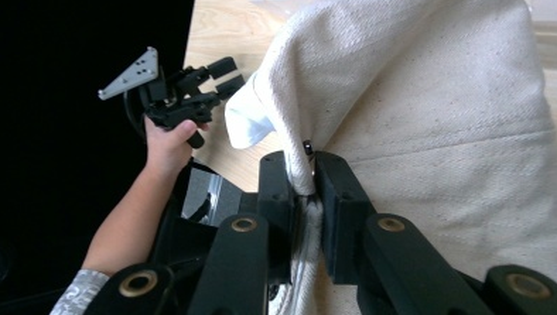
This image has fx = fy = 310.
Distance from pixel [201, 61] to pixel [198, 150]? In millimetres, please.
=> 165 millimetres
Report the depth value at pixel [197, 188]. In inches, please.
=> 72 inches
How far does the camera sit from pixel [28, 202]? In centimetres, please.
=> 103 centimetres
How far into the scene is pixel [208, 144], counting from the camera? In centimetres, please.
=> 55 centimetres
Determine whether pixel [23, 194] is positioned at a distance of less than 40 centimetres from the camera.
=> no
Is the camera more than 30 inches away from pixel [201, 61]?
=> no
